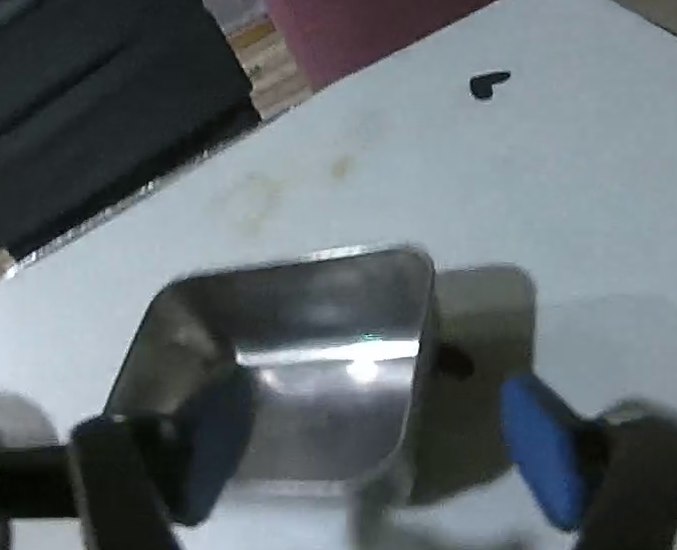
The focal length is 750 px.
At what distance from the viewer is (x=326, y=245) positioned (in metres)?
0.346

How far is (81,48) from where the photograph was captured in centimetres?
74.1

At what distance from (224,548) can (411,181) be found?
0.622 ft

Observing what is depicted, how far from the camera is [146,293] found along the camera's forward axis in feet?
1.240

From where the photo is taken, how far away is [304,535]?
247 mm

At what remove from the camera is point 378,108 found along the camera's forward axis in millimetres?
407

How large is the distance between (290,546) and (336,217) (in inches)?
6.53

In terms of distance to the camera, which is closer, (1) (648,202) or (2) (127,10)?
(1) (648,202)

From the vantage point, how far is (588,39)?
1.218ft

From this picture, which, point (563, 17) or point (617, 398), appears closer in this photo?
point (617, 398)

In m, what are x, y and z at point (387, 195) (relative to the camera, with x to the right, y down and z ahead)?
(0.023, -0.038, 0.351)

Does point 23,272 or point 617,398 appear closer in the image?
point 617,398

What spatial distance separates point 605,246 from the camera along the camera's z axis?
0.275 m

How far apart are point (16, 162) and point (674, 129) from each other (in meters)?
0.711

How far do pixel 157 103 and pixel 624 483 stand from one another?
0.794m

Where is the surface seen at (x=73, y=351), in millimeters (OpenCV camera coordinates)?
(-139, 42, 372)

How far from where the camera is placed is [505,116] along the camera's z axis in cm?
35.6

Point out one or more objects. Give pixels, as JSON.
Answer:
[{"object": "square steel dish", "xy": [294, 373]}]
